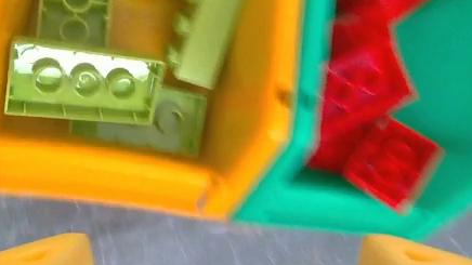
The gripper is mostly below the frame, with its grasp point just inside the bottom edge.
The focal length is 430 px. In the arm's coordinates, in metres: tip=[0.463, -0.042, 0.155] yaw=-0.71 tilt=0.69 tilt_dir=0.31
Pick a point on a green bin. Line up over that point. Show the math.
Green bin: pixel (468, 52)
Spot straight below the gripper: (136, 202)
Offset right in the picture: about 0.173 m
Offset up in the picture: about 0.072 m
Picture right, in the arm's axes = (cos(yaw), sin(yaw)) = (cos(-0.71), sin(-0.71)) = (0.758, -0.652)
Picture up, in the arm's axes = (-sin(yaw), cos(yaw)) = (0.652, 0.758)
Move = offset right * picture right + offset up * picture up = 0.173 * (0.758, -0.652) + 0.072 * (0.652, 0.758) = (0.178, -0.058) m
Target = tip + move = (0.463, -0.042) + (0.178, -0.058) = (0.641, -0.100) m
Length of the move = sqrt(0.178^2 + (-0.058)^2) = 0.187 m
Lined up already (within 0.02 m)? 0.187 >= 0.02, so no
